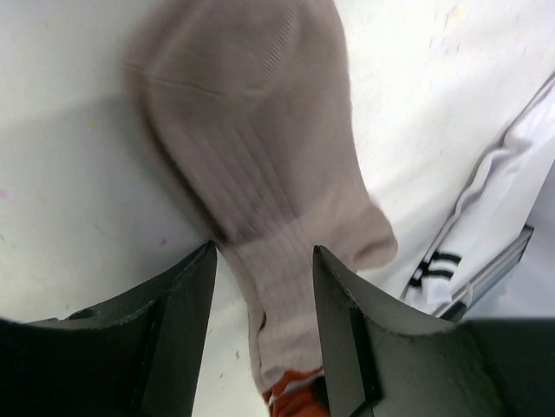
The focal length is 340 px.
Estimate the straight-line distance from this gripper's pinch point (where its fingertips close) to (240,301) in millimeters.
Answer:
47

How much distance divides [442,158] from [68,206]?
233 millimetres

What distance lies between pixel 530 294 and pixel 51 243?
2.337 ft

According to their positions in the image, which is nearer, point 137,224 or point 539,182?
point 137,224

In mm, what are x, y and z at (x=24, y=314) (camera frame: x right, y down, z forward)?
(-87, 35, 115)

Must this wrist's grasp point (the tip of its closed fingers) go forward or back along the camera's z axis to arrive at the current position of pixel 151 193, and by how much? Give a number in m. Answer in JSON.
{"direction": "back", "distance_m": 0.027}

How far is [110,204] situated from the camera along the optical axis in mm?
115

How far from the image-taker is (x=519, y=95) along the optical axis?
270 millimetres

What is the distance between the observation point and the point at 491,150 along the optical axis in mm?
288

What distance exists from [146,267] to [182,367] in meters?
0.05

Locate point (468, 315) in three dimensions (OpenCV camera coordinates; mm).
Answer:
(309, 169, 540)

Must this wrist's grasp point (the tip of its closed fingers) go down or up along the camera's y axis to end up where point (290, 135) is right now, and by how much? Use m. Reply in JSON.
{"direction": "up", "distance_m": 0.050}

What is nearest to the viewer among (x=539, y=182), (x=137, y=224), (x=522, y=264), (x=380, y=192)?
(x=137, y=224)

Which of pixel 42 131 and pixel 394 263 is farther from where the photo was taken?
pixel 394 263

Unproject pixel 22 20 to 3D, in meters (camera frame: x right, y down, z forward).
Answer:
(-0.061, -0.046, 0.081)

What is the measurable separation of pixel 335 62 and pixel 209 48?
0.06 metres

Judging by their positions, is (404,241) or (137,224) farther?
(404,241)

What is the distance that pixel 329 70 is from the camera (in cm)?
14.3

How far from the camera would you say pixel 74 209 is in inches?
4.30

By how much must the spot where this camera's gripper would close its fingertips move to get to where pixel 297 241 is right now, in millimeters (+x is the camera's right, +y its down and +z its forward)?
(17, -1, 29)

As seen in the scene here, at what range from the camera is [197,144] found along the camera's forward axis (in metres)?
0.12

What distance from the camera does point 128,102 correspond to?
0.340 feet

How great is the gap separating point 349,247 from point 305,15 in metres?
0.14

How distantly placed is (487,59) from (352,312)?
0.717 feet

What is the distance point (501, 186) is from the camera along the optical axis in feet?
1.01

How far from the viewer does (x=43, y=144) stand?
96 millimetres

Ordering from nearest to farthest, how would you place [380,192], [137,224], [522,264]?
1. [137,224]
2. [380,192]
3. [522,264]
